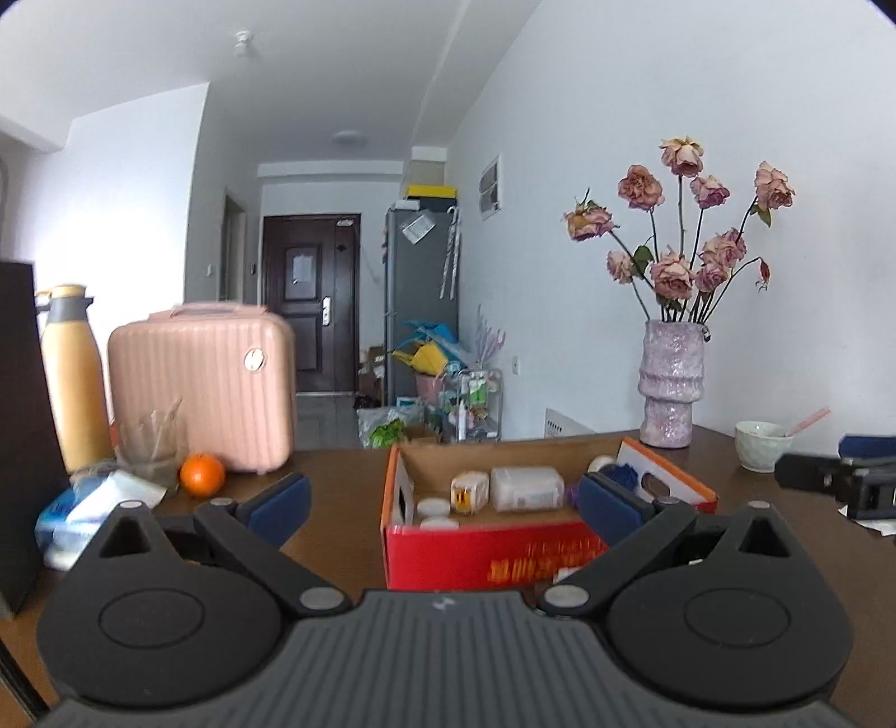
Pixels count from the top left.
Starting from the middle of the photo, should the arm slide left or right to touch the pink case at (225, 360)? left
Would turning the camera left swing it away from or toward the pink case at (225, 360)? toward
